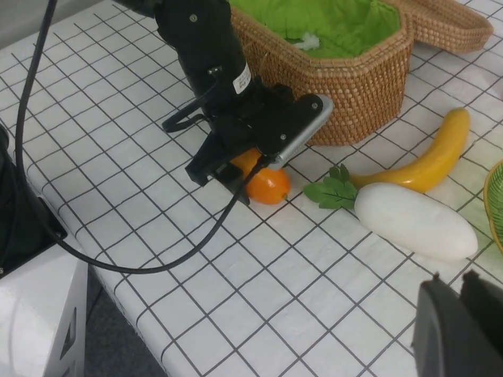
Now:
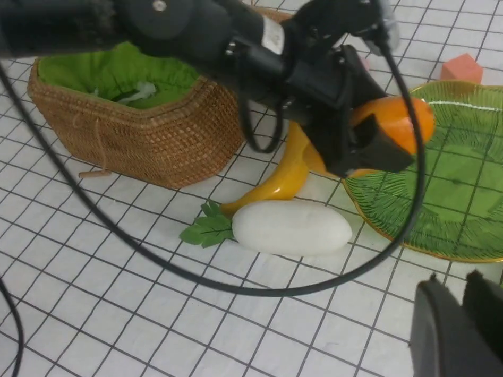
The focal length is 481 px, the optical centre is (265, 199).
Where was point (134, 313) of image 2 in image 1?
[237, 241]
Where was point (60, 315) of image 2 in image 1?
[172, 217]
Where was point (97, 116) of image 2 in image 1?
[268, 50]
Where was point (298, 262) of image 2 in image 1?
[407, 257]
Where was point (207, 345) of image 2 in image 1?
[295, 296]
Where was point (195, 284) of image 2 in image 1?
[300, 238]
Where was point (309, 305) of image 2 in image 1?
[406, 301]
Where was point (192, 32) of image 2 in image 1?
moved
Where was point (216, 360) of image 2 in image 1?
[300, 313]
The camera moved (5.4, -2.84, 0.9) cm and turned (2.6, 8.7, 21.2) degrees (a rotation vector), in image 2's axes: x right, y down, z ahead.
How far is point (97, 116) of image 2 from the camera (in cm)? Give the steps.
In image 1: (268, 50)
Lens distortion: small
Without the rotation = (268, 50) rotated by (-2.6, -8.7, -21.2) degrees = (146, 93)
Disparity in x = 146 − 97 = 49 px
Pixels from centre = 146 − 265 = -119 px
Depth = (focal length × move right − pixels from centre × move ahead) ÷ disparity = (481 × 5.4 − (-119) × 0.9) ÷ 49 = (2597.4 − (-107.1)) ÷ 49 = 2704.5 ÷ 49 = 55.2 cm
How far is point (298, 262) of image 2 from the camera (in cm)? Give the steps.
In image 1: (407, 257)
Lens distortion: small
Without the rotation = (407, 257) rotated by (-2.6, -8.7, -21.2) degrees = (347, 236)
Disparity in x = 347 − 298 = 49 px
Pixels from centre = 347 − 265 = 82 px
Depth = (focal length × move right − pixels from centre × move ahead) ÷ disparity = (481 × 5.4 − 82 × 0.9) ÷ 49 = (2597.4 − 73.8) ÷ 49 = 2523.6 ÷ 49 = 51.5 cm
